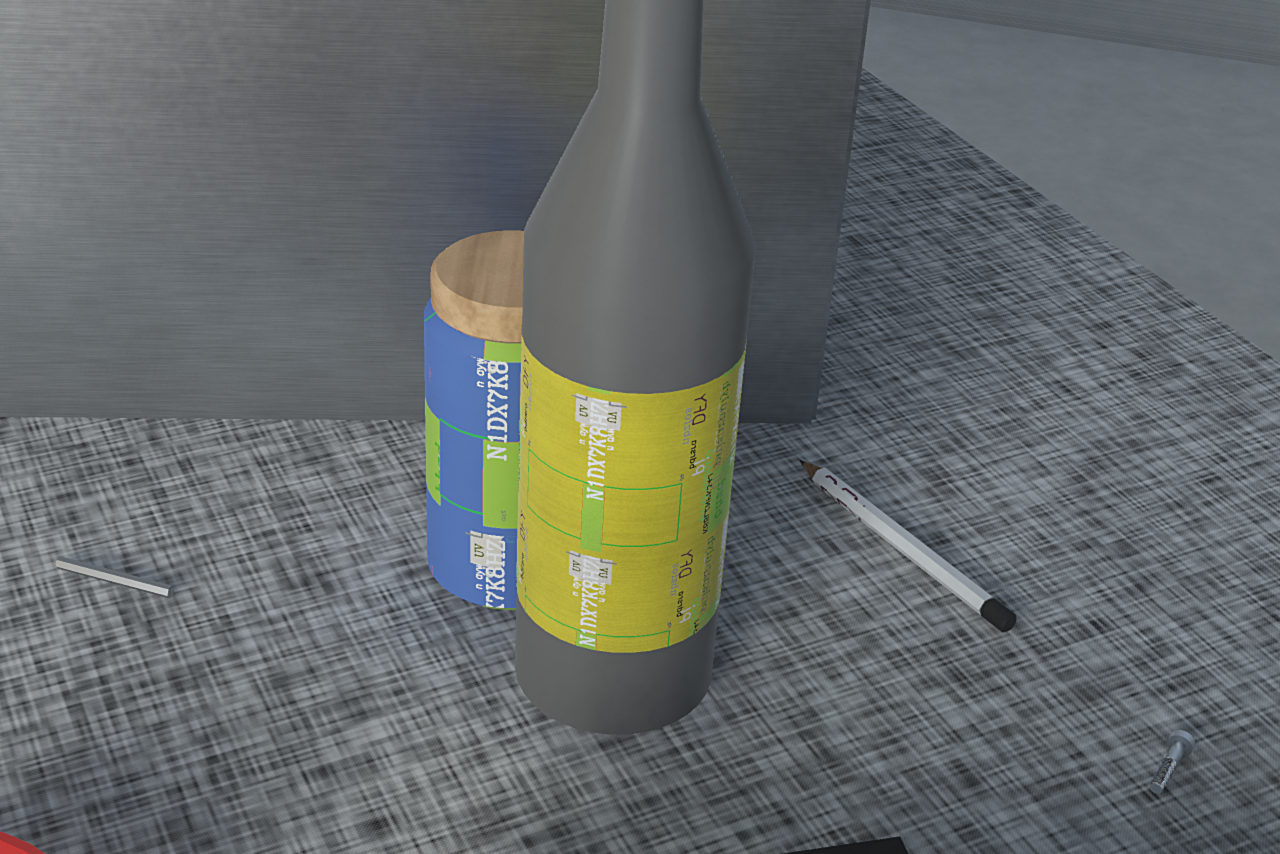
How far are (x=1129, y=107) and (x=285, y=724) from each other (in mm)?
2794

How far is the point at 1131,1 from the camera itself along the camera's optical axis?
3388 millimetres

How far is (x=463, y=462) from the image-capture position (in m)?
0.680

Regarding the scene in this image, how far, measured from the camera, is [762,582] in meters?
0.746

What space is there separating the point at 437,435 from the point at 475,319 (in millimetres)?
59

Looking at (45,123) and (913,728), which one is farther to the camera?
(45,123)

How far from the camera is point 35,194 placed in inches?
29.62

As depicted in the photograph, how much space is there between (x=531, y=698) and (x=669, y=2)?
27.2 centimetres

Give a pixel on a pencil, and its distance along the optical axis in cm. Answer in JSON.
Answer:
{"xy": [913, 548], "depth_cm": 75.8}

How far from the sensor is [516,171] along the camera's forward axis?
0.761m

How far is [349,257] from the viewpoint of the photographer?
0.779 m

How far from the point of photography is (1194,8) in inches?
132.51

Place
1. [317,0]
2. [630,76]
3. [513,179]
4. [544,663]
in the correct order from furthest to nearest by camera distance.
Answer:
[513,179] → [317,0] → [544,663] → [630,76]

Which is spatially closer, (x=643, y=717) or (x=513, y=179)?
(x=643, y=717)

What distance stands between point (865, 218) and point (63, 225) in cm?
44.9

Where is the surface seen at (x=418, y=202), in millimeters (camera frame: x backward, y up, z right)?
(-766, 95, -93)

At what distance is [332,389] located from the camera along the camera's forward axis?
2.677 ft

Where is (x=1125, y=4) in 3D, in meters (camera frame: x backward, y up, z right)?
(-3.394, 0.788, 0.906)
